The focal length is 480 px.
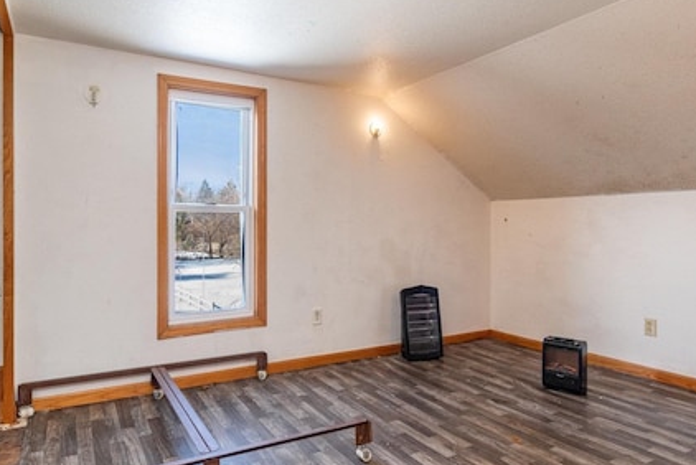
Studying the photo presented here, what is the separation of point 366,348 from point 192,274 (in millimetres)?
1572

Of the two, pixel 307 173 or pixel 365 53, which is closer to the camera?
pixel 365 53

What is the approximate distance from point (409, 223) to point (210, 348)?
1989 millimetres

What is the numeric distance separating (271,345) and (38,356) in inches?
58.9

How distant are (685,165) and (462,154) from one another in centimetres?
161

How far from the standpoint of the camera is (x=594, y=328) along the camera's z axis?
3918mm

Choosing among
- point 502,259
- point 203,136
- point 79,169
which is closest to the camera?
point 79,169

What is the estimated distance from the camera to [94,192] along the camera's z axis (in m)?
2.92

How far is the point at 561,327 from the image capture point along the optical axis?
414cm

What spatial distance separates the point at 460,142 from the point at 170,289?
2621mm

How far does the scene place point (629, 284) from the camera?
3.70 metres

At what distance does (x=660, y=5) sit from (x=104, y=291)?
11.1ft

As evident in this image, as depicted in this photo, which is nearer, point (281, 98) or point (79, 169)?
point (79, 169)

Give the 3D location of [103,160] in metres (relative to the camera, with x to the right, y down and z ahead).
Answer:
(-1.56, -0.46, 2.95)

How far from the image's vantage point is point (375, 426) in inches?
106

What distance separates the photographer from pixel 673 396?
3.20m

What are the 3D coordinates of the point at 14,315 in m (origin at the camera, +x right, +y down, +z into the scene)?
(-1.95, 0.48, 2.69)

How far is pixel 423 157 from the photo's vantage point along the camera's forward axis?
4332 millimetres

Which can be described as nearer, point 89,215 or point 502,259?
point 89,215

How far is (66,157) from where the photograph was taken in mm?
2834

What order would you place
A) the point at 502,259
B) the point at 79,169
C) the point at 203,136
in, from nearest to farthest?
the point at 79,169, the point at 203,136, the point at 502,259

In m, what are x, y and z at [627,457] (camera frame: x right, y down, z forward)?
(1.32, 1.07, 2.37)

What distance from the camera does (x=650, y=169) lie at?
3.33 meters
